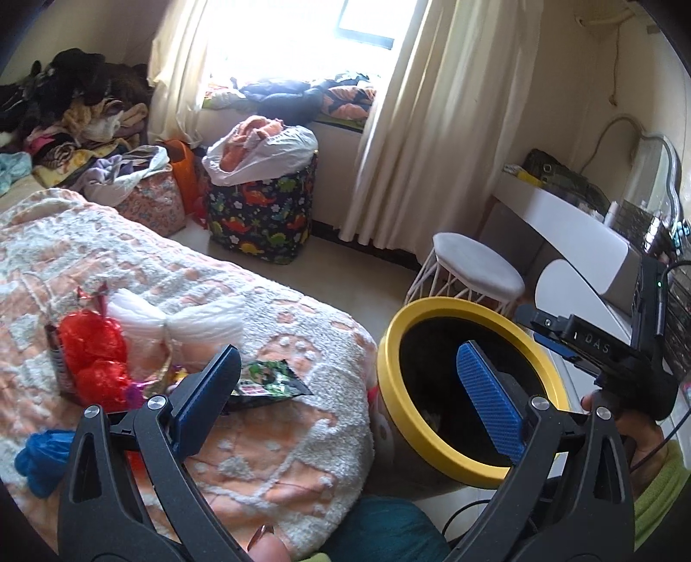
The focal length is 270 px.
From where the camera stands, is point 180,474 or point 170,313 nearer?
point 180,474

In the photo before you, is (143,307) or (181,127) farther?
(181,127)

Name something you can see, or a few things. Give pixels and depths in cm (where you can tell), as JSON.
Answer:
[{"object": "white desk", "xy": [561, 216], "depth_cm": 58.7}, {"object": "white stool", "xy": [474, 264], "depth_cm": 72.2}, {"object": "blue bag", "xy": [38, 454]}, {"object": "dinosaur-print basket", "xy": [259, 216], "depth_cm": 103.7}]

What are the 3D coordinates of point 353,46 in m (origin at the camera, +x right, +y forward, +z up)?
(0.064, 1.437, 1.701)

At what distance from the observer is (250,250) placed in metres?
1.146

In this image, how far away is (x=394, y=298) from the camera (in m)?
1.242

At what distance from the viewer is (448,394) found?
1.331 feet

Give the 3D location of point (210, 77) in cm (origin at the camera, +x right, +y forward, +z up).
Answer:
(-85.7, 117.7, 125.7)

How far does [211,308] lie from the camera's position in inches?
7.93

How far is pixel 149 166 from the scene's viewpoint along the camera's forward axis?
0.935 metres

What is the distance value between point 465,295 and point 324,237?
87.7 centimetres

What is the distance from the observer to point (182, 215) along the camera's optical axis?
1.224 meters

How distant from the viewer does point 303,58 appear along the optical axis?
4.524ft

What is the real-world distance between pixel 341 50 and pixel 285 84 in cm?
75.0

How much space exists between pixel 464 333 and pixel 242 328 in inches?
12.10

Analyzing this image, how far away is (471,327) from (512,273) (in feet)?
1.813

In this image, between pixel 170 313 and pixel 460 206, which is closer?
pixel 170 313

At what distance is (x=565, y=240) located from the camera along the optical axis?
1.803 feet
